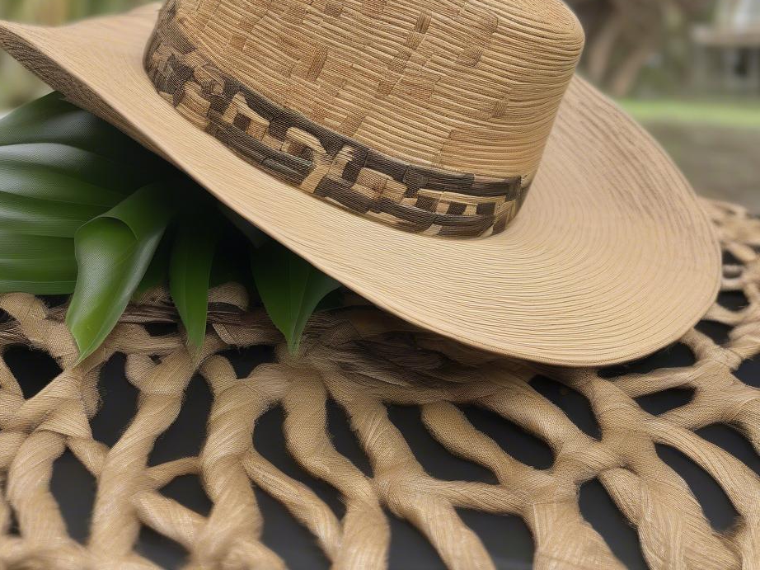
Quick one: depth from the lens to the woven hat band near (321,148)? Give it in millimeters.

Approx. 607 millimeters.

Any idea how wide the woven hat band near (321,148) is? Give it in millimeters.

Approx. 29 millimeters.

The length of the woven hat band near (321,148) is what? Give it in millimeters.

Approx. 179 millimeters.

